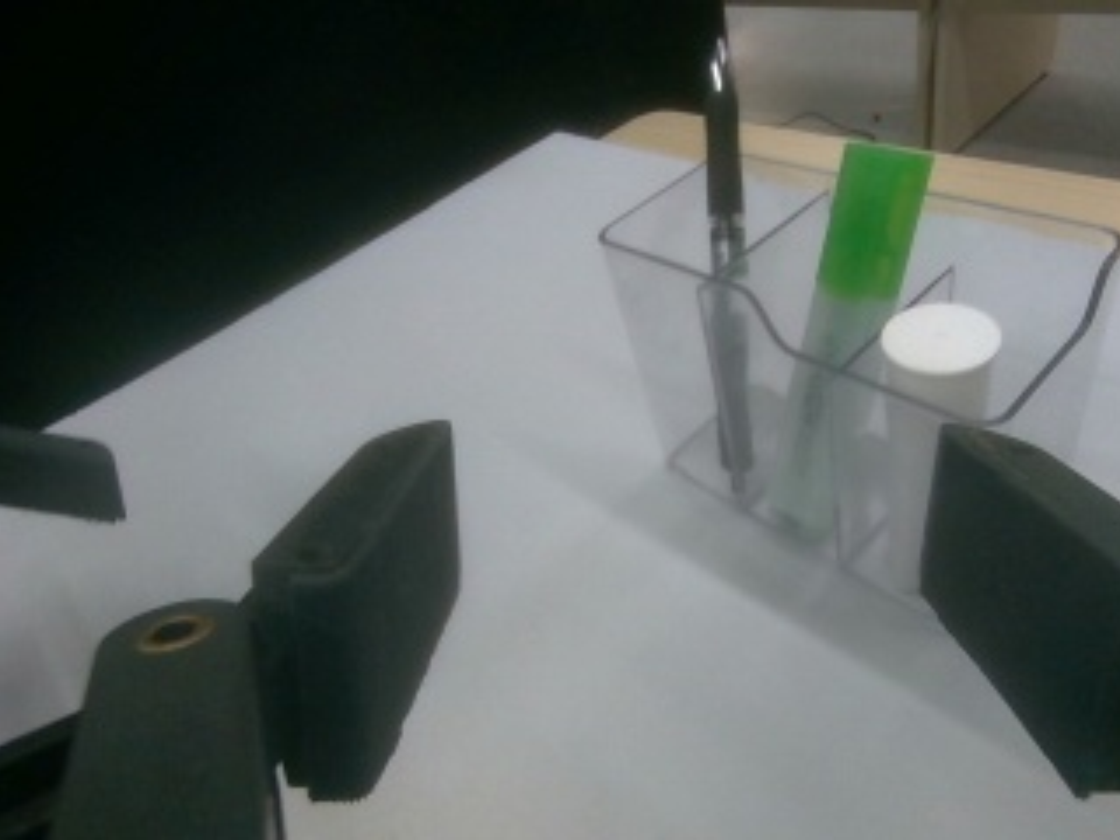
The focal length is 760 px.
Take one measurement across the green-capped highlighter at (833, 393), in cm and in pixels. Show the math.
Real span ≈ 11.8 cm
Opposite edges: (803, 532), (889, 149)
Apparent span = √((889 - 803)² + (532 - 149)²) = 393 px
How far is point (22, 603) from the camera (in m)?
0.321
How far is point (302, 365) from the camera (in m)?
0.413
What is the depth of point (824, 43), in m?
2.417
